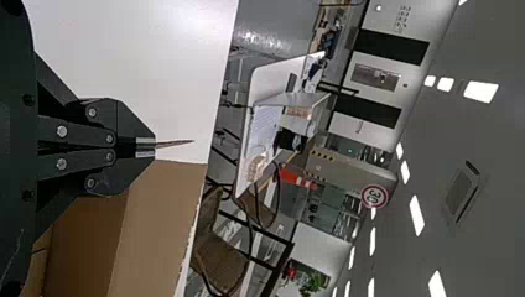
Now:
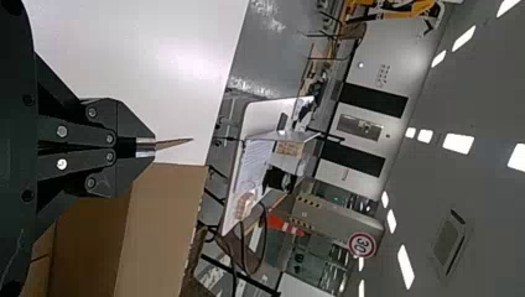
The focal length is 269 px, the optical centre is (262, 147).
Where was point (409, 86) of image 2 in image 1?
[431, 29]
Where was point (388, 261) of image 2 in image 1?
[399, 211]
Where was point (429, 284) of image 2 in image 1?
[438, 231]
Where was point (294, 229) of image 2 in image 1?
[307, 182]
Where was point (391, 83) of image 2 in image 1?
[412, 27]
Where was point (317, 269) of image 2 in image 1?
[331, 218]
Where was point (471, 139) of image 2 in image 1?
[495, 87]
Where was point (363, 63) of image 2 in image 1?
[381, 6]
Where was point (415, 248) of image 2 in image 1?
[427, 198]
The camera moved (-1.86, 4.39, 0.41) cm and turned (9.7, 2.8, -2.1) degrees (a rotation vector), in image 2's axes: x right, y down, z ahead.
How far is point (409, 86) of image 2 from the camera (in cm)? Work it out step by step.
In image 1: (431, 29)
Lens distortion: small
Corrected for the turn = (431, 29) rotated by (-9.7, -2.8, 2.1) degrees = (408, 88)
Parallax in y = 88 − 86 = 2 px, too small to triangulate
Depth by eye ≈ 930.0 cm
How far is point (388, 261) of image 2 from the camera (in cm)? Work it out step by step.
In image 1: (399, 211)
Lens distortion: small
Corrected for the turn = (399, 211) rotated by (-9.7, -2.8, 2.1) degrees = (387, 264)
Parallax in y = 264 − 261 = 3 px, too small to triangulate
Depth by eye ≈ 624.3 cm
